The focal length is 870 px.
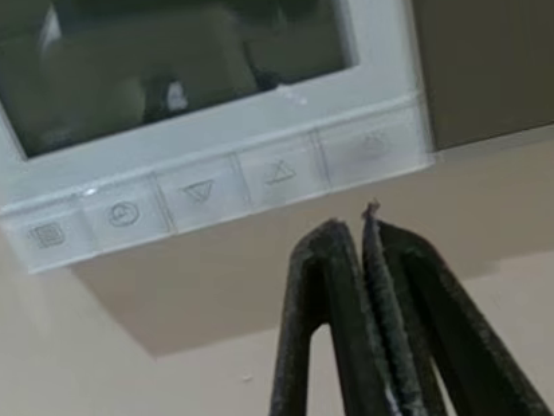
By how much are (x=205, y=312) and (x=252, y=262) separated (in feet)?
0.059

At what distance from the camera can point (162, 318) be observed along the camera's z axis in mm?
206

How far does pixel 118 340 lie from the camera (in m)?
0.208

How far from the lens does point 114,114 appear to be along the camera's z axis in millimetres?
158

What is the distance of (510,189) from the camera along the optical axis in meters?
0.198

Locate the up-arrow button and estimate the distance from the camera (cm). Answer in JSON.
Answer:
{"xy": [282, 169], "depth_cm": 16.7}

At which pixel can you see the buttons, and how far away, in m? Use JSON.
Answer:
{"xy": [203, 191], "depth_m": 0.168}

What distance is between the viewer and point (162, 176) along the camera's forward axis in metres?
0.165

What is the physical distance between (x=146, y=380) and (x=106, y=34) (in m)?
0.099

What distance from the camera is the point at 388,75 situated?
0.160 meters

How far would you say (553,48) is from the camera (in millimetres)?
163

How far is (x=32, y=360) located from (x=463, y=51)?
12.4 cm

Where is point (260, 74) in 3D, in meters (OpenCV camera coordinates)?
(-0.003, -0.023, 0.157)

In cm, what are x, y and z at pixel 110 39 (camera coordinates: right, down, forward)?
(-2.9, -2.9, 15.1)

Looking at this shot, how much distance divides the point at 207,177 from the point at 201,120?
0.039ft

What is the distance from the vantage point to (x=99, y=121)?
0.520ft
